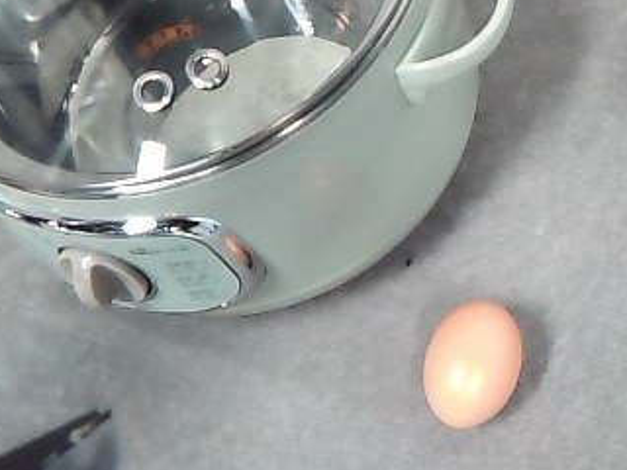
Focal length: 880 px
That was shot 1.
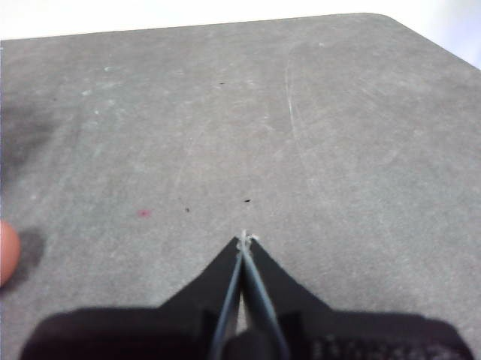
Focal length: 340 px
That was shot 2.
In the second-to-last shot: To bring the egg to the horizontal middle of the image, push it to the left.
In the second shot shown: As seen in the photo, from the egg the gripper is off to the right.
